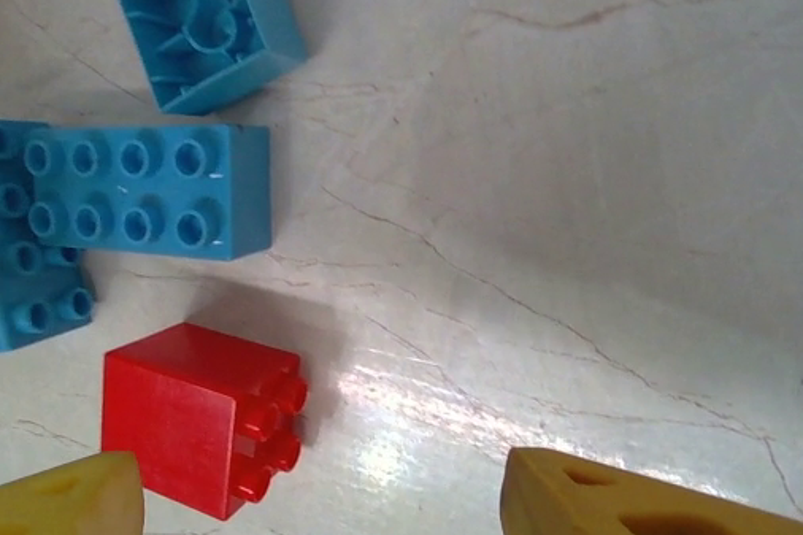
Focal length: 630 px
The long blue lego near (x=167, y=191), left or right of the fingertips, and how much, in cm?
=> left 3.6
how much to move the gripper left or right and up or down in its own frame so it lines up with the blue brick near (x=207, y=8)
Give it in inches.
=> left 1.0 / up 2.3
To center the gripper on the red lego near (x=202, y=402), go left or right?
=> left
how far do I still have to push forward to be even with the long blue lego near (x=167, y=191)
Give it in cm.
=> 7.3
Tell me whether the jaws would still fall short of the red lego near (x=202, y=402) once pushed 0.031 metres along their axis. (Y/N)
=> Y
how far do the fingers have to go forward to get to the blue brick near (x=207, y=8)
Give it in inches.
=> 3.5
